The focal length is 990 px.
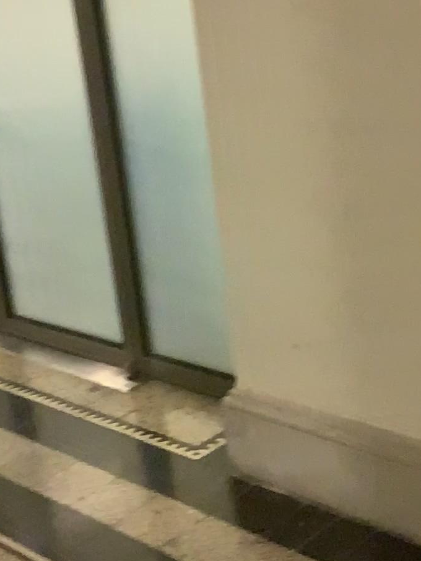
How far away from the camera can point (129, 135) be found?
3.59 meters

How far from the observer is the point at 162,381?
3744 millimetres

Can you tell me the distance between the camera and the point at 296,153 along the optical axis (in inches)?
101

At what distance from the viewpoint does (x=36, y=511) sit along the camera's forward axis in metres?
2.97

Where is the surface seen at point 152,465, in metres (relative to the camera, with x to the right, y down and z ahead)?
(-0.18, 0.58, 3.17)

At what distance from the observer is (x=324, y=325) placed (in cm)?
272

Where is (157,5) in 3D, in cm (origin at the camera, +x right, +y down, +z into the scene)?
(-18, -93, 329)

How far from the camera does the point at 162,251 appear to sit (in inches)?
143

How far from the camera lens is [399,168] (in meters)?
2.36

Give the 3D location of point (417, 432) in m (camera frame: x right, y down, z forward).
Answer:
(0.53, 0.39, 2.55)

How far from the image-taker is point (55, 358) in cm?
412

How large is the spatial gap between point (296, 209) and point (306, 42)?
44 centimetres

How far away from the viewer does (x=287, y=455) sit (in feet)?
9.51
